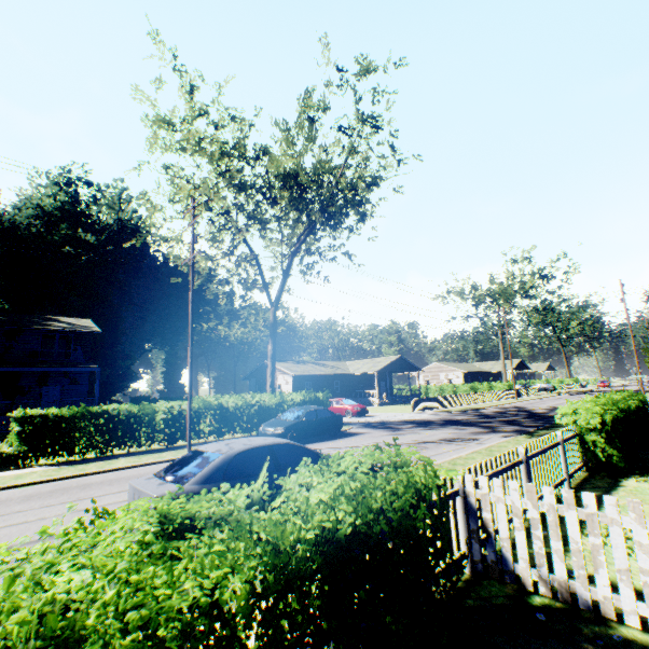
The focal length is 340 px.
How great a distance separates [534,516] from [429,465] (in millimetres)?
1881

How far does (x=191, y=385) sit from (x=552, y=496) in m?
14.1

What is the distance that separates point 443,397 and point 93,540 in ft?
120

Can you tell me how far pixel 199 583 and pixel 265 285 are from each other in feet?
77.5

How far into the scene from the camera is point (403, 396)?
1909 inches

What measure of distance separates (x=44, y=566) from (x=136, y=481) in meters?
4.54

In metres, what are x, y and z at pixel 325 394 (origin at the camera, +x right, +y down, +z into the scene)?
(0.03, 5.05, 24.79)

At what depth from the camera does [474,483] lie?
521 centimetres

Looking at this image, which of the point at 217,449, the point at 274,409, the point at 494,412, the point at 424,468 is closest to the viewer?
the point at 424,468

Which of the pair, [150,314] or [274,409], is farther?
[150,314]

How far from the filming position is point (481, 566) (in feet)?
15.0

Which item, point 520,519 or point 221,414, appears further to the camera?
point 221,414

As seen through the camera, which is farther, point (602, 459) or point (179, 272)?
point (179, 272)

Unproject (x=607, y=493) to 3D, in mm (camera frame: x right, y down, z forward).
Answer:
(6285, 3762, 7643)

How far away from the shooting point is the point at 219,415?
751 inches

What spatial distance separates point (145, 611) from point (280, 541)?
0.77 metres

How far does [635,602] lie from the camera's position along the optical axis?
11.4ft

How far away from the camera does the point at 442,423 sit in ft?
73.2

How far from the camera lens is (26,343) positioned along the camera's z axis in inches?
1133

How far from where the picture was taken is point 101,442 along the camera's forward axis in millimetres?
15322

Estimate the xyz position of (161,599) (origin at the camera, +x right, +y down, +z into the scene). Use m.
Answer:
(-0.77, 1.31, 1.62)

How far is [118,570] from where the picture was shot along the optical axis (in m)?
1.64

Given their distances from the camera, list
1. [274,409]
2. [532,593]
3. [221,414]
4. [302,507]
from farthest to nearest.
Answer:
[274,409] → [221,414] → [532,593] → [302,507]
